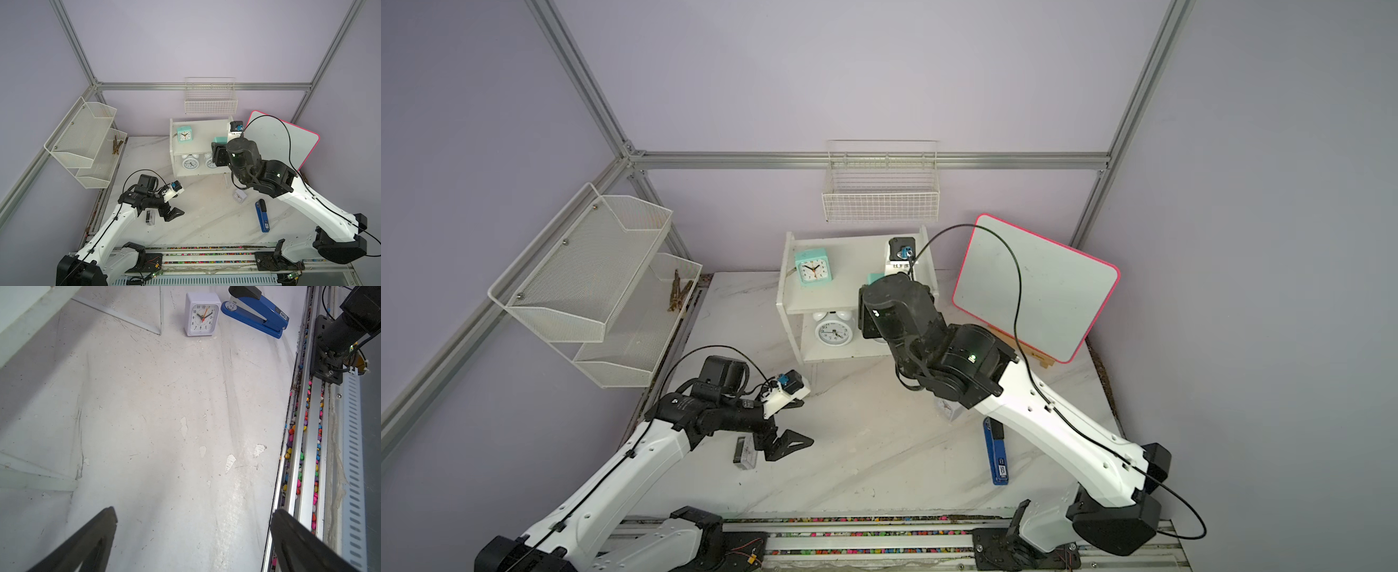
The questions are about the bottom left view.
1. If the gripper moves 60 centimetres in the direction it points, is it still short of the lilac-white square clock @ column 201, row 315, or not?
No
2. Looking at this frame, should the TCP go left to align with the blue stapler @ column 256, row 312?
No
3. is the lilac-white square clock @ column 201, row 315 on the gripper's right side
Yes
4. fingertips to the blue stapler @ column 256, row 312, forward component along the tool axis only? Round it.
37 centimetres
